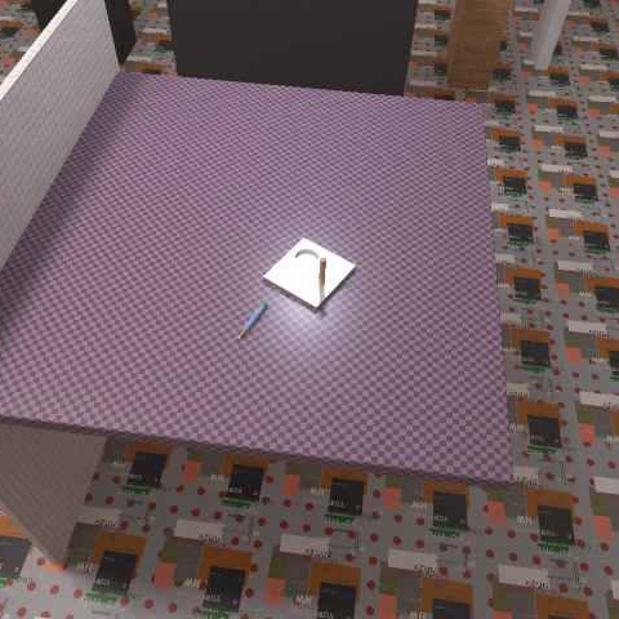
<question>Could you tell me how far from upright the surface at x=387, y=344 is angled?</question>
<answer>90°</answer>
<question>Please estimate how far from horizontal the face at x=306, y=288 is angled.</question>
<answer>0°</answer>
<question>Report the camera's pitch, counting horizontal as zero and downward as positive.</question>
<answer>51°</answer>
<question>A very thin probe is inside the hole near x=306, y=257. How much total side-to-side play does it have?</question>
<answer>4.4 cm</answer>
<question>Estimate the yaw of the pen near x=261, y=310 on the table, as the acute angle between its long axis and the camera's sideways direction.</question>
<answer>61°</answer>
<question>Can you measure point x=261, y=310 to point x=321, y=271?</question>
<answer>12.4 cm</answer>
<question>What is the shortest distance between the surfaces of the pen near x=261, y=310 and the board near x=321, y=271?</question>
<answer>4.3 cm</answer>
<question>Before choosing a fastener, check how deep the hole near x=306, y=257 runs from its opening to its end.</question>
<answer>0.9 cm</answer>
